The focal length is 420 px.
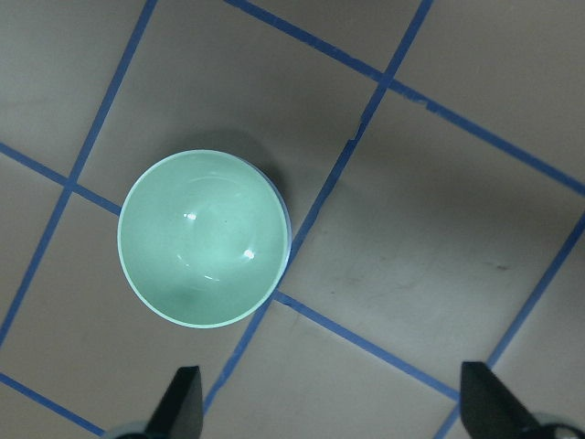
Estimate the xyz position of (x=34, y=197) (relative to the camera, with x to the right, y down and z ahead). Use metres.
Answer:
(-0.276, -0.026, 0.448)

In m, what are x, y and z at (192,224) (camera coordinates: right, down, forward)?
(-0.104, 0.003, 0.432)

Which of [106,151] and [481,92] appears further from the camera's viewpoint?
[106,151]

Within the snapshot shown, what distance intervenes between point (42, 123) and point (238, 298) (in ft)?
0.90

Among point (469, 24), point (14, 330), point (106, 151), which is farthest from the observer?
point (14, 330)

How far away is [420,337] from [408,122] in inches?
8.69

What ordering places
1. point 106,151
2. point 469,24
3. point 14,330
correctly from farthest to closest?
point 14,330
point 106,151
point 469,24

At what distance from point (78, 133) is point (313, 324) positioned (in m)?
0.31

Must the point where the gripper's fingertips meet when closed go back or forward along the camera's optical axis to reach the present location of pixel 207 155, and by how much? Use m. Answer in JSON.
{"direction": "forward", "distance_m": 0.203}

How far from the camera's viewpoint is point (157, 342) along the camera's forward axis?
0.46 m

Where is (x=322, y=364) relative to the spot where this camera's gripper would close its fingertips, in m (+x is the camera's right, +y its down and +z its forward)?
(0.017, 0.095, 0.291)

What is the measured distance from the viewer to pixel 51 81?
1.415 ft

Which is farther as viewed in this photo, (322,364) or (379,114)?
(322,364)

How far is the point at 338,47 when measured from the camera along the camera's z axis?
409 mm

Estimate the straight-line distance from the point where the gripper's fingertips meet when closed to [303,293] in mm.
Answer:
283

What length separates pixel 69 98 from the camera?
432 mm

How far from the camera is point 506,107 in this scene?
0.41m

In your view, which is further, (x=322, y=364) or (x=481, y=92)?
(x=322, y=364)

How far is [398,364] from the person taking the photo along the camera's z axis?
17.56 inches

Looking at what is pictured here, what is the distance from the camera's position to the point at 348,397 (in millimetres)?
454

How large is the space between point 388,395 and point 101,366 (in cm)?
31.4

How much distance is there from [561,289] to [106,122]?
49.1 cm

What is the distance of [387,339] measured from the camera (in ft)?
1.46

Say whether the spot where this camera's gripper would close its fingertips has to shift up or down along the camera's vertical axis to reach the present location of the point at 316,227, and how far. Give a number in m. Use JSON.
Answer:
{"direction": "up", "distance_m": 0.051}

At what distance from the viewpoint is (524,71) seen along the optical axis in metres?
0.40

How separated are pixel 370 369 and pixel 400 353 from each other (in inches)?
1.41

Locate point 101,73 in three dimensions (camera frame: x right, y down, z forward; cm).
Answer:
(-19.5, -14.9, 42.7)
